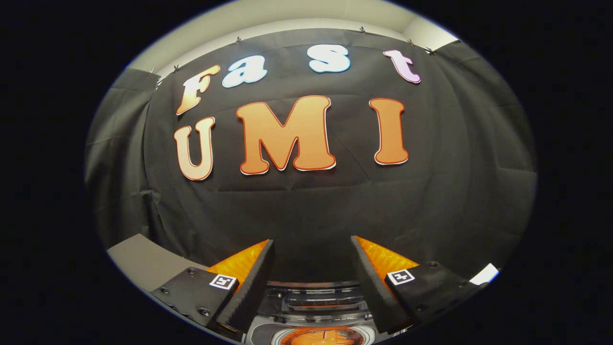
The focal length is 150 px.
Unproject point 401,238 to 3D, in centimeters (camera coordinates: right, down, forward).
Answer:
(46.5, 37.7, 62.8)

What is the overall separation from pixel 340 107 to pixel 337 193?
0.385 metres

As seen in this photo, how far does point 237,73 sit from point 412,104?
0.871 metres

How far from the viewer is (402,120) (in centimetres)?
53.4

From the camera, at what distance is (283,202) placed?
591mm

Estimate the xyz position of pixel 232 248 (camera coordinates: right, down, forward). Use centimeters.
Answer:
(-42.4, 45.6, 65.7)

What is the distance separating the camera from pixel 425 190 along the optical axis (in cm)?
57.8

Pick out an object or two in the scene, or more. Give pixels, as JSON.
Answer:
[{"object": "booth wall", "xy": [455, 191]}, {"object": "washer", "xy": [318, 306]}]

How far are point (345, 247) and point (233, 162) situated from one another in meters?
0.648

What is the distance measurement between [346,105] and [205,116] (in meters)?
0.631

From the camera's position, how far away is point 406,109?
0.529 meters

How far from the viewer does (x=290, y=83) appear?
1.751ft

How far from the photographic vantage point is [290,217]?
60.2 cm

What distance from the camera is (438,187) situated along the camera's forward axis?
0.573m

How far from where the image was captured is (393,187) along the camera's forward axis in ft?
1.884
